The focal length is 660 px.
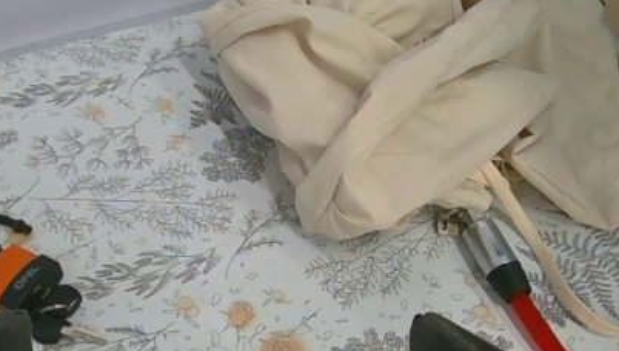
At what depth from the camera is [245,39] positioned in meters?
0.514

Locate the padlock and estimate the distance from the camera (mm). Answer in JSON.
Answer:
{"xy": [6, 274], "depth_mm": 413}

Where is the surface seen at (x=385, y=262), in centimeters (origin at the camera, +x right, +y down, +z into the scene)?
(5.3, 6.3, 48.0)

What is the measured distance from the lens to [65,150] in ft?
1.693

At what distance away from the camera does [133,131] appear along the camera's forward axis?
1.761 ft

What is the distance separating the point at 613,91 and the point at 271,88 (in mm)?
283

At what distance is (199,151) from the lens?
20.84 inches

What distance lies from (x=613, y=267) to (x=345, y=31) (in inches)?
10.17

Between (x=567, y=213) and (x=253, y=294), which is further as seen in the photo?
(x=567, y=213)

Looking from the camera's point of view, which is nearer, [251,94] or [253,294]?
[253,294]

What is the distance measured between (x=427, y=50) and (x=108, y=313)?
28.1 cm

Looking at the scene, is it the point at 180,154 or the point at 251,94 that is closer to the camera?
the point at 251,94

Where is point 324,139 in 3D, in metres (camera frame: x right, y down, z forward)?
(0.008, -0.023, 0.450)

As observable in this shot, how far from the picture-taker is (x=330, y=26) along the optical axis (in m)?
0.500

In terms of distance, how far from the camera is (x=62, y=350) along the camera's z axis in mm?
407

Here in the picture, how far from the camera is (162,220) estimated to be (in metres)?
0.482

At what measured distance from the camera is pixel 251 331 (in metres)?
0.432

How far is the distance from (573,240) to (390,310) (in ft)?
0.514
